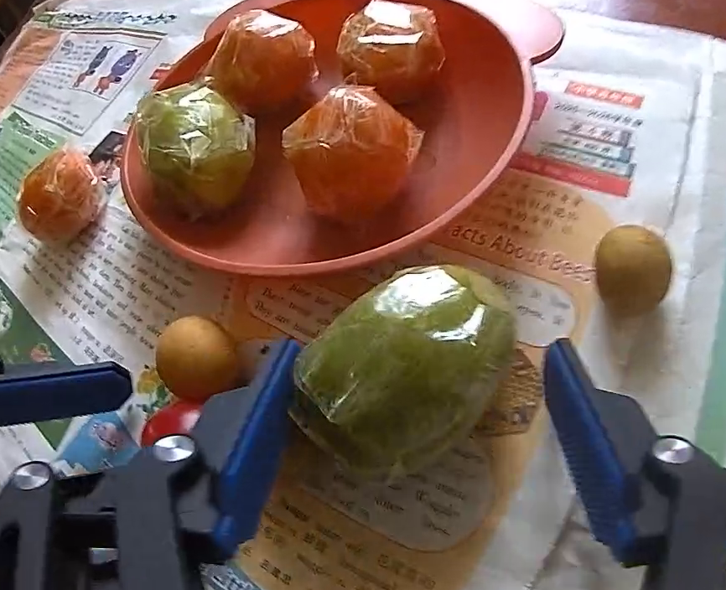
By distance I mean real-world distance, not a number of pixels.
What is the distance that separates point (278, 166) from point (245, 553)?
5.27 inches

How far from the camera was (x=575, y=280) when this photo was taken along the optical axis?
13.8cm

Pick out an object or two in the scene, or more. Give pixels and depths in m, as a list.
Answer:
- loose wrapped orange fruit [62,194]: 0.188 m
- orange-red plate [479,122]: 0.157 m

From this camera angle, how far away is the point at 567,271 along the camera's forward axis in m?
0.140

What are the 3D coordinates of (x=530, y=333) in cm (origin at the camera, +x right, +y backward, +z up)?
(4.5, -13.6, -1.1)

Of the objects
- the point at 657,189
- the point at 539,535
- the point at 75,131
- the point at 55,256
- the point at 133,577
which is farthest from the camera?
the point at 75,131

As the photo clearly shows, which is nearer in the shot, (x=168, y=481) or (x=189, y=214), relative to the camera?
(x=168, y=481)

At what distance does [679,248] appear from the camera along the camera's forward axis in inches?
5.14

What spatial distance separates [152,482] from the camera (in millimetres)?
75

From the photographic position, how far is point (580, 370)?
0.332 feet

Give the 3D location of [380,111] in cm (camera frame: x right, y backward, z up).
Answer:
(0.4, -13.8, 5.1)

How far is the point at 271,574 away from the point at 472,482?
0.062 meters

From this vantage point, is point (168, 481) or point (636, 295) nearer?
point (168, 481)

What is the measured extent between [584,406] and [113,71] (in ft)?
1.013

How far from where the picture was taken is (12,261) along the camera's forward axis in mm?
220

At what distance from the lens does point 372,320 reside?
0.105 m

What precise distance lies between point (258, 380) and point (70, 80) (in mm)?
300

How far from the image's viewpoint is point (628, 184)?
0.471ft
